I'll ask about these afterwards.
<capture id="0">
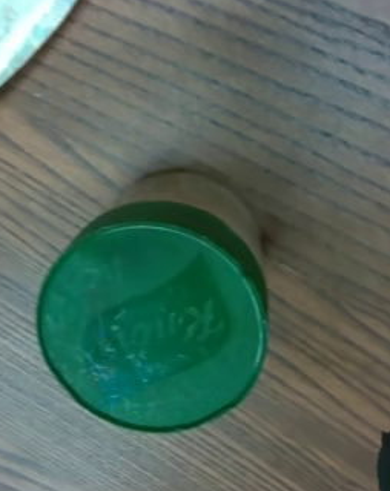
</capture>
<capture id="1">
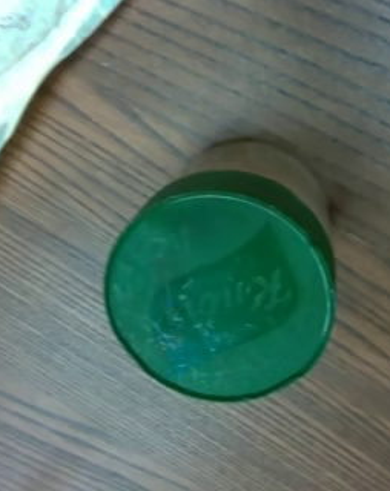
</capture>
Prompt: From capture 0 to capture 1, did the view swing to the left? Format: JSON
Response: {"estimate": "yes"}

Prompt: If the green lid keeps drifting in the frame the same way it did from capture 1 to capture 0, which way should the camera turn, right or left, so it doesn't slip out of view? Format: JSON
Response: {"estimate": "left"}

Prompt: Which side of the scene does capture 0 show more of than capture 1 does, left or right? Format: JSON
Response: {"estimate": "right"}

